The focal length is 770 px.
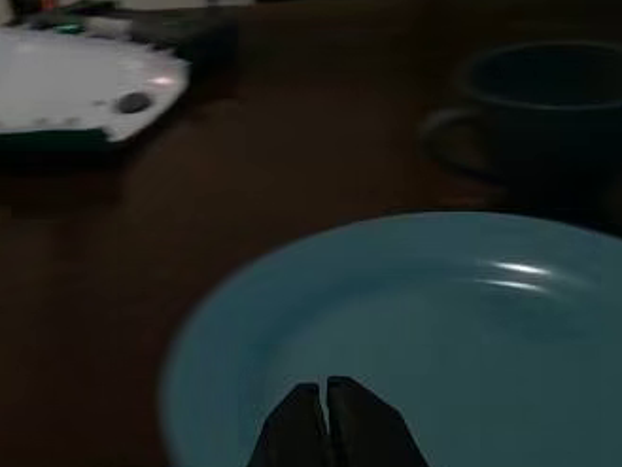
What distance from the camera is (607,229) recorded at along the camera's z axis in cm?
35.7

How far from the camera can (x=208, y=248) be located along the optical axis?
0.37m

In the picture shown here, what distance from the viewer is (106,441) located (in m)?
0.26

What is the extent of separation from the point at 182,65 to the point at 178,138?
0.09 m

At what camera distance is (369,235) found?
33.3 centimetres

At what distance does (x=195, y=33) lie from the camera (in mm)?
578

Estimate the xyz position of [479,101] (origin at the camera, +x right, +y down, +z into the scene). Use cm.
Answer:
(7.2, -5.6, 35.2)

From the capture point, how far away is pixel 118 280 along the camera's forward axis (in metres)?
0.35

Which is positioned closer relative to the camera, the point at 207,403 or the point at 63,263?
the point at 207,403

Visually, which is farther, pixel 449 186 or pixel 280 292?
pixel 449 186

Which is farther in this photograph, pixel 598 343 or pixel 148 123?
pixel 148 123

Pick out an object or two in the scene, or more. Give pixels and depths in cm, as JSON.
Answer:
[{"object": "plate", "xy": [524, 411], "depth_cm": 25.7}]

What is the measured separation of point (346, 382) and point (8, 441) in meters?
0.21

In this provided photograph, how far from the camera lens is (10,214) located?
1.383 ft

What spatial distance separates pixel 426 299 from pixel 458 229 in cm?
3.9

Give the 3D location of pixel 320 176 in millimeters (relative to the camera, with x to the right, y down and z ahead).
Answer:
(5, -30, 429)

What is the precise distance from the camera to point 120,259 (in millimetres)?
368

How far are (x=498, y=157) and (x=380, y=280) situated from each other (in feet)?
0.30
